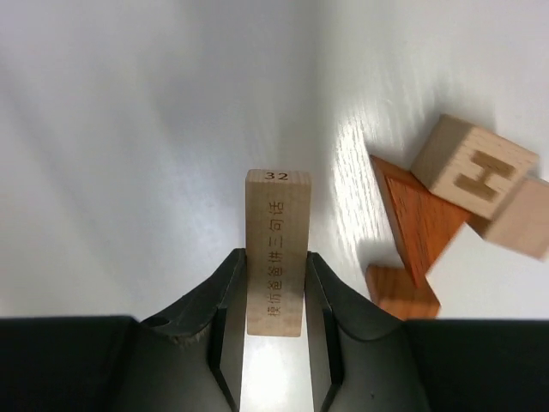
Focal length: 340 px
Measured from the camera, pixel 255,209 is 12.3 centimetres away.
From the camera's viewpoint, the farther of pixel 185,301 and pixel 431,263 is pixel 431,263.
The z-distance from the camera to pixel 405,160 is 16.2 centimetres.
A straight line from pixel 120,139 to pixel 241,278 would be 10.0 centimetres long.
Along the camera's viewing axis, pixel 120,139 is 16.4 centimetres out.
The distance between the lens and pixel 49,168 is 17.2 centimetres.
